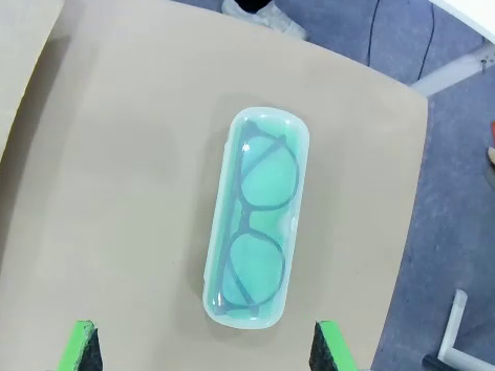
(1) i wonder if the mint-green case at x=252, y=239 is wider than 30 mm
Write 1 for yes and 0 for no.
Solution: 1
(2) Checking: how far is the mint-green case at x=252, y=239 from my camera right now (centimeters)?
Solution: 26.8 cm
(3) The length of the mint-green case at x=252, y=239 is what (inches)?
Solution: 6.4 in
